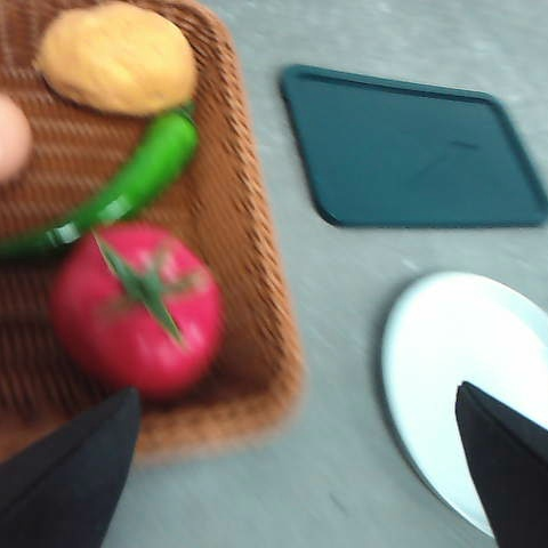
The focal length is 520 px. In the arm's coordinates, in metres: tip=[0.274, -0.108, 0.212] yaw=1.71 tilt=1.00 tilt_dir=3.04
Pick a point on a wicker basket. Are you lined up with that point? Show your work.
Wicker basket: pixel (257, 284)
Spot straight below the gripper: (174, 525)
Offset right in the image: about 0.021 m
Offset up in the image: about 0.114 m
Image right, in the arm's axes = (cos(yaw), sin(yaw)) = (cos(1.71), sin(1.71)) = (-0.139, 0.990)
Image up, in the arm's axes = (-sin(yaw), cos(yaw)) = (-0.990, -0.139)
Move = offset right * image right + offset up * image up = 0.021 * (-0.139, 0.990) + 0.114 * (-0.990, -0.139) = (-0.116, 0.005) m
New position = tip + move = (0.274, -0.108) + (-0.116, 0.005) = (0.158, -0.103) m
Length of the move = sqrt((-0.116)^2 + 0.005^2) = 0.116 m
Lined up (within 0.02 m)? 0.116 >= 0.02, so no
